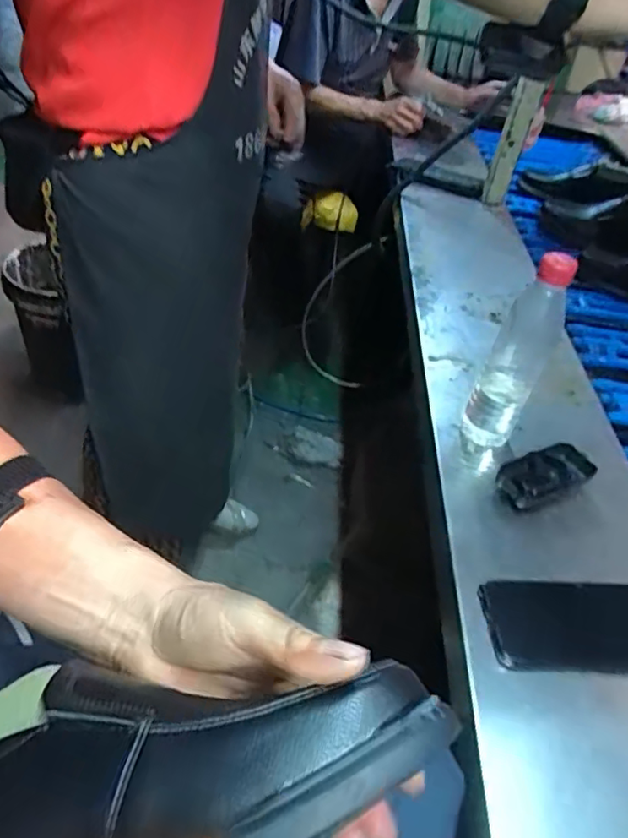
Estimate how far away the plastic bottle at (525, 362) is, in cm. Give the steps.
Endpoints: (568, 255), (464, 463)
Physical size ≈ 25.0 cm
Apparent size = √((568 - 464)² + (463 - 255)²) = 233 px
Focal length ≈ 580 px
Distance = focal length × physical size / apparent size = 580 × 25.0 / 233 = 62.2 cm
